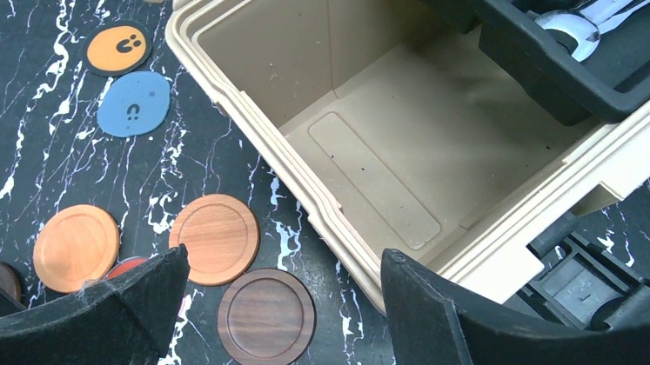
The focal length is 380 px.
<question>Does the wrench at pixel (x=586, y=22) appear on the left or right relative to the tool tip?</question>
<answer>right</answer>
<question>Does the end effector have to travel left to line up with the orange marked coaster at pixel (x=214, y=226)?</question>
<answer>yep</answer>
<question>How far in front of the tool tip does the grey-blue coaster at pixel (x=135, y=106) sit along the approach axis, ignoring sideways offset (inches)? Roughly is fine. Number only.</question>
<answer>11</answer>
<question>How far in front of the end effector tip, along its axis, is the orange marked coaster at pixel (x=214, y=226) (inches)? Roughly is fine. Number only.</question>
<answer>6</answer>
<question>Which way must you shift to be aligned with the dark brown coaster at pixel (x=268, y=308): left or right?</question>
<answer>left</answer>
<question>Give the along-axis distance from the fingertip plane to the wrench at pixel (x=586, y=22). [inches] Roughly is fine. Number only.</question>
<answer>7</answer>
<question>How far is the dark brown coaster at pixel (x=268, y=308) beyond where the jaws currently end, along the gripper axis (inches)? Roughly is fine. Number only.</question>
<answer>3</answer>
